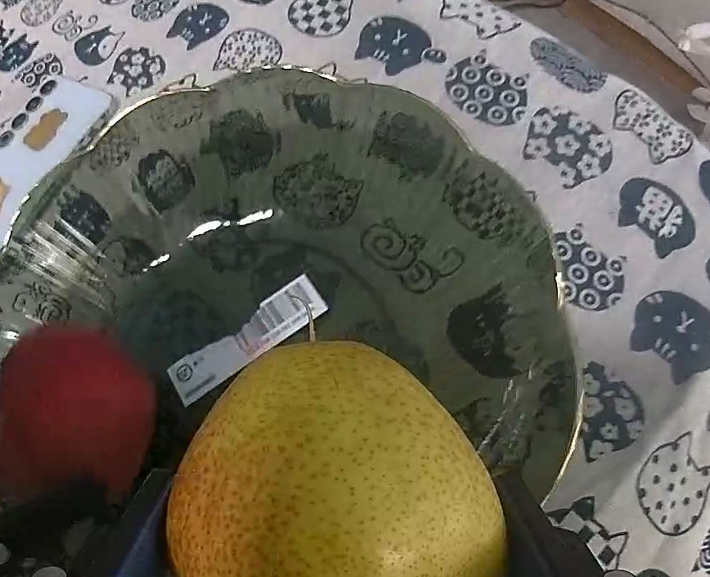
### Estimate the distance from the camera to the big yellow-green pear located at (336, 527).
Approximately 7.7 cm.

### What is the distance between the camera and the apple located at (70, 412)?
Somewhere near 14.2 cm.

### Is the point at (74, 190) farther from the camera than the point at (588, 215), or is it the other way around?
That would be the point at (74, 190).

